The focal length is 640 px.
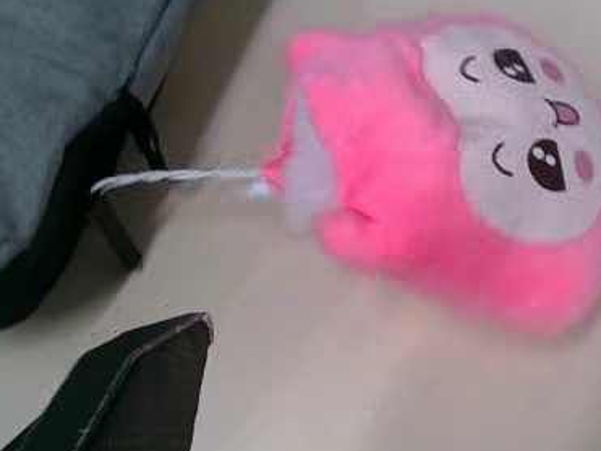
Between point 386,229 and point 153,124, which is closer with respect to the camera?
point 386,229

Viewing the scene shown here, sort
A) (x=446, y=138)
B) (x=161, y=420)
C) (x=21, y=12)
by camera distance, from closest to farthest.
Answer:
1. (x=161, y=420)
2. (x=446, y=138)
3. (x=21, y=12)

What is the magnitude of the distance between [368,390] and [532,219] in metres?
0.07

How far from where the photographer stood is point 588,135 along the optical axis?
0.556ft

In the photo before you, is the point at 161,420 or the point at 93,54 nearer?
the point at 161,420

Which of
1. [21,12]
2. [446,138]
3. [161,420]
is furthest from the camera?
[21,12]

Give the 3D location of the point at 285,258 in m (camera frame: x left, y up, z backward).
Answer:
(0.004, -0.010, -0.199)

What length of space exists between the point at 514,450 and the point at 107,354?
0.420 ft

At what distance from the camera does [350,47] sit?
0.17 metres

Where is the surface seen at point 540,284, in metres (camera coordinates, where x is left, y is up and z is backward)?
(-0.063, -0.015, -0.161)

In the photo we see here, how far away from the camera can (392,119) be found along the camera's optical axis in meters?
0.16

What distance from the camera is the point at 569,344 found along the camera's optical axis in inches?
6.94

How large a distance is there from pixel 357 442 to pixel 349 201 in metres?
0.07

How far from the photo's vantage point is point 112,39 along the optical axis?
206 millimetres

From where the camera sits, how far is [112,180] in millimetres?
196

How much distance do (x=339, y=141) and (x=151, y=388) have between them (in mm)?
95

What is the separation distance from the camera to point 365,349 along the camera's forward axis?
18.4 centimetres

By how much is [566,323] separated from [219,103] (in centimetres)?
13.3

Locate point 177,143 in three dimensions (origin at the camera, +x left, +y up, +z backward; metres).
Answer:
(0.040, 0.027, -0.219)

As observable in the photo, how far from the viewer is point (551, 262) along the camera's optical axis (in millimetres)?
160

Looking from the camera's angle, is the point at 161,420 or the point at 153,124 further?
the point at 153,124

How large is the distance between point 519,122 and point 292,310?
0.08m

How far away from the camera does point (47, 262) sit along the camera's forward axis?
183 millimetres
